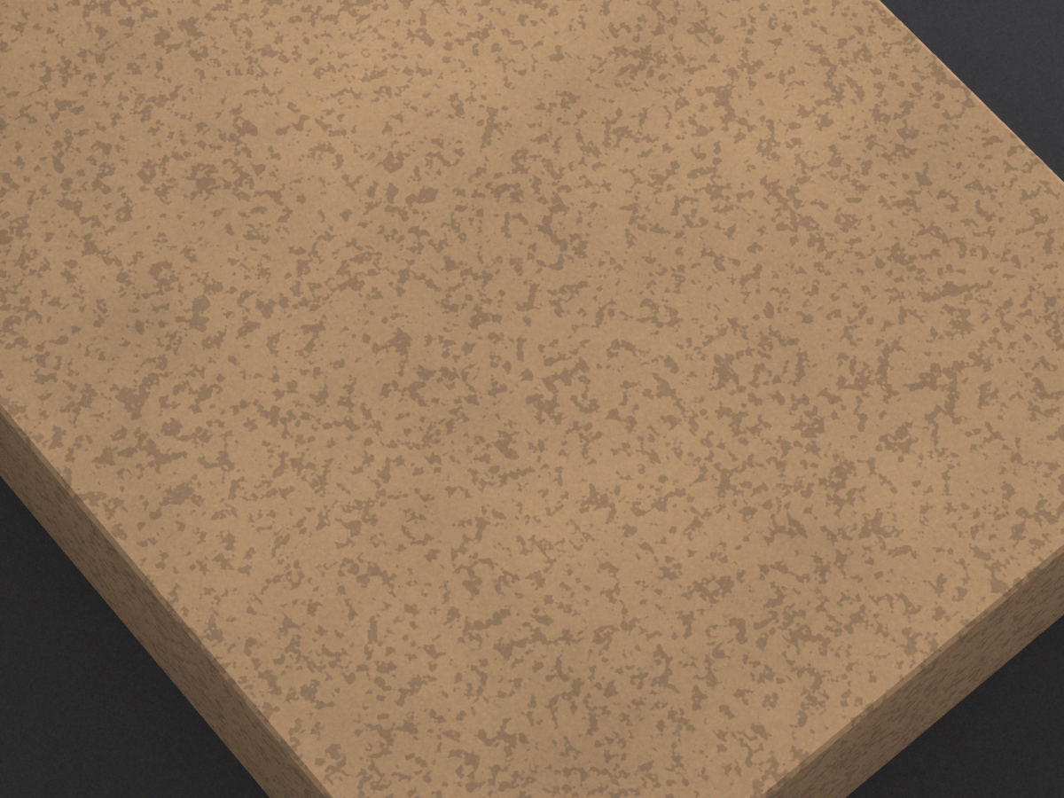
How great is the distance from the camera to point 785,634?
0.522 m

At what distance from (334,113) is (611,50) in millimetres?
49

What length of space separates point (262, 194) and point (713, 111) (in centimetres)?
7.9

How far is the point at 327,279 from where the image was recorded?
1.794 ft

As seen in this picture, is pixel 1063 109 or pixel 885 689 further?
pixel 1063 109

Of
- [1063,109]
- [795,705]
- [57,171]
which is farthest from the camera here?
[1063,109]

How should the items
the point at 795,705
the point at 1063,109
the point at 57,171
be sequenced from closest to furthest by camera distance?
the point at 795,705
the point at 57,171
the point at 1063,109

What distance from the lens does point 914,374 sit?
21.29 inches

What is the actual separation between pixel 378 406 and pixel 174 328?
3.7 cm

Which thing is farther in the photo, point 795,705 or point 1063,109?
point 1063,109

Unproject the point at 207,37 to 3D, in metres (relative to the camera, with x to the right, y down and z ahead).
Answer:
(-0.056, -0.063, 0.565)

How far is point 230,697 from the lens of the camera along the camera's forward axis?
0.528m

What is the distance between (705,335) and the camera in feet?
1.782

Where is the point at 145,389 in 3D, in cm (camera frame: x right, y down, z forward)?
(-6.4, -0.2, 53.8)

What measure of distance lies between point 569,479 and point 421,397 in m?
0.028

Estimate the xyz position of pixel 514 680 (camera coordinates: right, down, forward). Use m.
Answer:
(-0.003, 0.045, 0.519)

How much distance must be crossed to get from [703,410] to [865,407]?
0.088 feet

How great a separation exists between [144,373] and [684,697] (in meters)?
0.105

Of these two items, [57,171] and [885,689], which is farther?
[57,171]

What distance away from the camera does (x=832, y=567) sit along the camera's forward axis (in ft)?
1.729

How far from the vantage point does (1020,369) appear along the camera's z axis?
0.541 m

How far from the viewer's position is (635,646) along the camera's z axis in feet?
1.711

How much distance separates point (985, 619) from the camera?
0.527m
